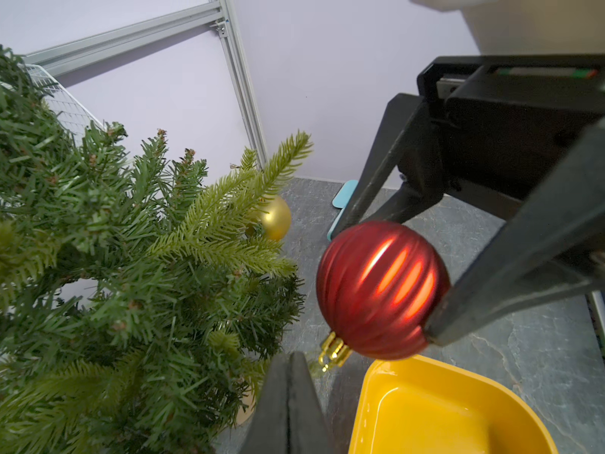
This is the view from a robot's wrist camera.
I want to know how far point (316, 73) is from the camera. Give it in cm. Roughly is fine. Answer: Estimated at 60 cm.
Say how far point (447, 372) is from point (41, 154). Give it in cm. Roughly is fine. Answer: I'd say 39 cm.
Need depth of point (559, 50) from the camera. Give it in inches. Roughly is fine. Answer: I'd estimate 3 in.
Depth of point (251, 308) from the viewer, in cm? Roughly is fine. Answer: Somewhere near 21 cm.
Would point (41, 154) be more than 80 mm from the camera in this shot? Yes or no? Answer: yes
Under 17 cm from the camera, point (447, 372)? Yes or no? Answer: no
